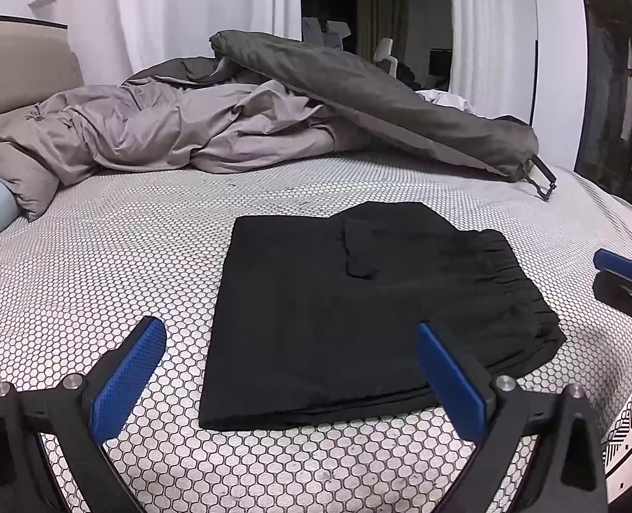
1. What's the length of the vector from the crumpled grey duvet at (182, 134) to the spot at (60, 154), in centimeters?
32.8cm.
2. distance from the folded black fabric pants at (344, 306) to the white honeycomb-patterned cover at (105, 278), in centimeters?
28.6cm.
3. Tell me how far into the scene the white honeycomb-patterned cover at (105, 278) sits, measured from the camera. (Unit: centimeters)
29.8cm.
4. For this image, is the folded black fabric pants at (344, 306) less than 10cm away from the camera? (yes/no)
No.
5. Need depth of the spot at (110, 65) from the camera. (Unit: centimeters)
132.2cm.
